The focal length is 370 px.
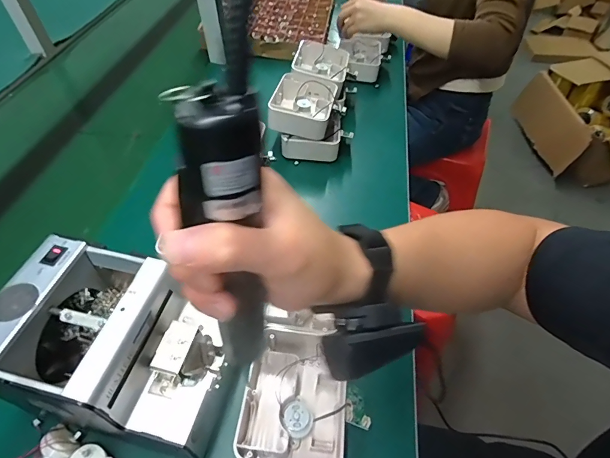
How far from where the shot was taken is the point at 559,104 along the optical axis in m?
1.620

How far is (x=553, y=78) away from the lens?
167.5 cm

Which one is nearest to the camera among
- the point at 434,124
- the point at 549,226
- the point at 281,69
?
the point at 549,226

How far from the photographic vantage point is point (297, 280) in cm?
19.4

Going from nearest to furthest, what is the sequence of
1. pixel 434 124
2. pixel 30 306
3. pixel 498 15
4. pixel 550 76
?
pixel 30 306, pixel 498 15, pixel 434 124, pixel 550 76

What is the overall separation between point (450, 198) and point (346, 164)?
66.7 cm

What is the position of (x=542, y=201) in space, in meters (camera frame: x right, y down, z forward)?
(1.044, -0.122, 1.646)

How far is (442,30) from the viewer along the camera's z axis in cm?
68.2

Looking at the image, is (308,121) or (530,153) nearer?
(308,121)

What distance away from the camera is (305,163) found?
2.098 feet

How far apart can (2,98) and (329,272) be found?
0.954 meters

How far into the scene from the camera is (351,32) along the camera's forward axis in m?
0.735

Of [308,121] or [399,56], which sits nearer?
[308,121]

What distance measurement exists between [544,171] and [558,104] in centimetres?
29.2

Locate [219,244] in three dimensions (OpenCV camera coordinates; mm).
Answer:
(-38, 7, 168)

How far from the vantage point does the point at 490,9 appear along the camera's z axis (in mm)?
677

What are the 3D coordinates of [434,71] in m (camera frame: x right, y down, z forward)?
(0.331, -0.404, 0.962)

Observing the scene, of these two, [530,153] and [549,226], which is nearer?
[549,226]

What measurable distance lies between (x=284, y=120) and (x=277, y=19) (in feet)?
1.512

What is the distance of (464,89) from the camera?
0.935 metres

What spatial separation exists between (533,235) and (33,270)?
1.431 feet

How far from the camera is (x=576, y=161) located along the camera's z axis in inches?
61.31

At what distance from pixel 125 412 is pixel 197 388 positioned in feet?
0.192
